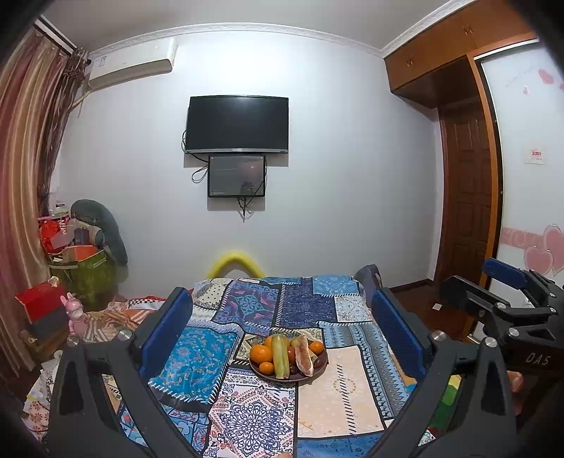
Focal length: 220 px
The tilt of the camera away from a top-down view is 78 deg.
